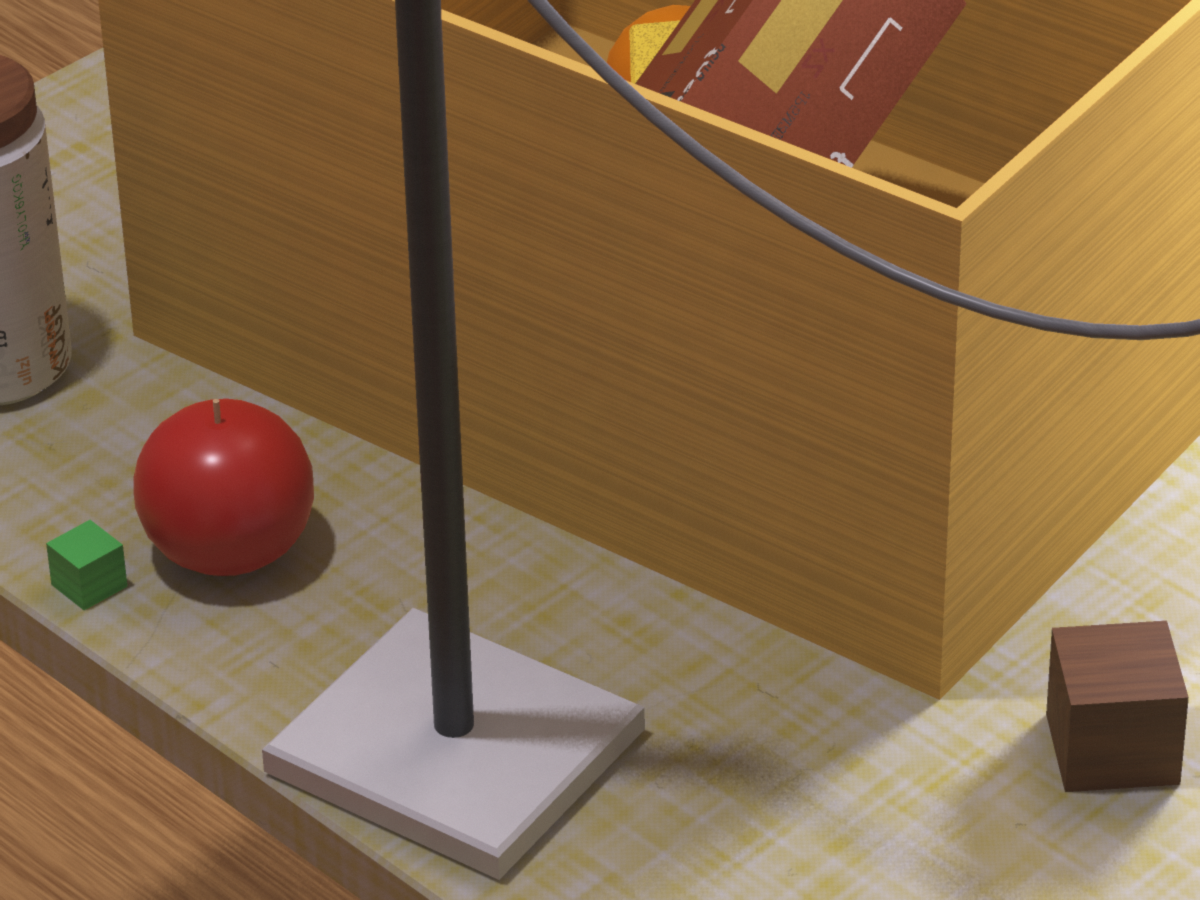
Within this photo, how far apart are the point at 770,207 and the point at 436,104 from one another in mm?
129

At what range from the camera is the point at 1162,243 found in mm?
1601

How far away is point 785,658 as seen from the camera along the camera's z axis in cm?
160.3

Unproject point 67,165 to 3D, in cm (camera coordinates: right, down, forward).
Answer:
(-23.6, -12.6, 187.0)

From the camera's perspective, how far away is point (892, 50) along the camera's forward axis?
1678 mm

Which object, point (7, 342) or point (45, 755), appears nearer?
point (7, 342)

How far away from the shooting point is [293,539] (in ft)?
5.349

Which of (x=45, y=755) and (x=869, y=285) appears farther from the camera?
(x=45, y=755)

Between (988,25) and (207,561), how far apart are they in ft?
1.394

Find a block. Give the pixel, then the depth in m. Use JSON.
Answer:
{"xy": [1116, 706], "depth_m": 1.518}

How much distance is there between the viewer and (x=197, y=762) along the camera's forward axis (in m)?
1.588

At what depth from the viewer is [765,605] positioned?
161.5cm

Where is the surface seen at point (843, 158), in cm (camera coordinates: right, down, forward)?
(9.7, -11.6, 167.2)

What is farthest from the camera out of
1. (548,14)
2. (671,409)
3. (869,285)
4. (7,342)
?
(7,342)

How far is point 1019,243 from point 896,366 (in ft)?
0.203

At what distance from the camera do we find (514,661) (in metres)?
1.581

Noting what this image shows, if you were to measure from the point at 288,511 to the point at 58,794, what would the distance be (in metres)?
0.855

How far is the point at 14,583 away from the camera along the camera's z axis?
5.397ft
